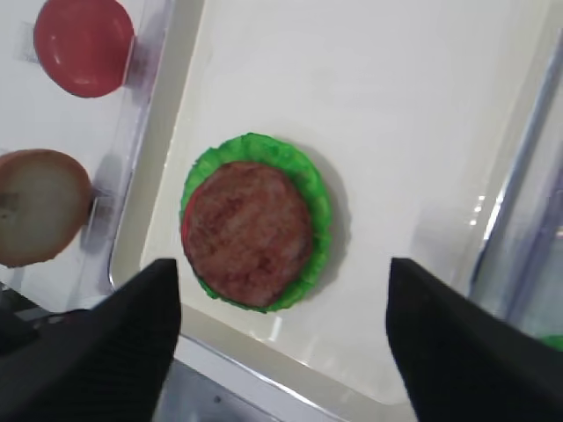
- How far away from the viewer does the surface at (207, 80) sit?
- roughly 33.0 cm
- Is the surface at (329, 270) or is the surface at (73, 134) the farther one from the camera?
- the surface at (73, 134)
- In terms of distance to the camera, which is greater: the surface at (111, 365) or the surface at (224, 341)?
- the surface at (224, 341)
